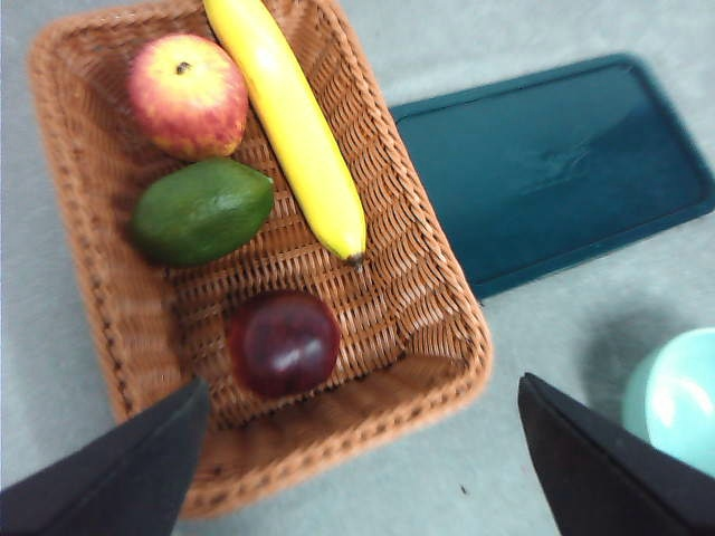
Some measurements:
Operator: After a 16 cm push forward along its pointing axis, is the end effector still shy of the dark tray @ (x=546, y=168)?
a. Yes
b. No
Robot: a
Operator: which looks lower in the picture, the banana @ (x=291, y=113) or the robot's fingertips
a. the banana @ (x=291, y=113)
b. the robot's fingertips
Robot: b
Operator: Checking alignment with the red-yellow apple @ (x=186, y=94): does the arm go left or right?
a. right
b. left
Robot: b
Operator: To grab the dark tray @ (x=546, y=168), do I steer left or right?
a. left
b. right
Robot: b
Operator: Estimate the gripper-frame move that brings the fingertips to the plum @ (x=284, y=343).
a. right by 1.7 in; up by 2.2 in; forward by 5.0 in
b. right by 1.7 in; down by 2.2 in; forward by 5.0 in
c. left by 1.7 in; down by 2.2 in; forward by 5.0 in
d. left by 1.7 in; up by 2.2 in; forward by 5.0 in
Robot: c
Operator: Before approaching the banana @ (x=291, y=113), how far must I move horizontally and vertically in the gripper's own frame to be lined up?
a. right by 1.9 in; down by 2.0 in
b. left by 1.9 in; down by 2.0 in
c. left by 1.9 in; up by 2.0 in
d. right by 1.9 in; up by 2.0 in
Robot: c
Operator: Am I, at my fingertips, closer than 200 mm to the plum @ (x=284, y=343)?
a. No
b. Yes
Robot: b
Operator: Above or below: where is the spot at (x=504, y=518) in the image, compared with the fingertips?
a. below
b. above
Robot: a
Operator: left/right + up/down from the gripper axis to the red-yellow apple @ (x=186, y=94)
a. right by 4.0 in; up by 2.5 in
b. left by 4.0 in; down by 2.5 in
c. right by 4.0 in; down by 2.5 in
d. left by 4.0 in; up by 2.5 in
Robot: d
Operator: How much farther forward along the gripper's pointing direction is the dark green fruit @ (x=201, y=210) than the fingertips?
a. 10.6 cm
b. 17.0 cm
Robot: b
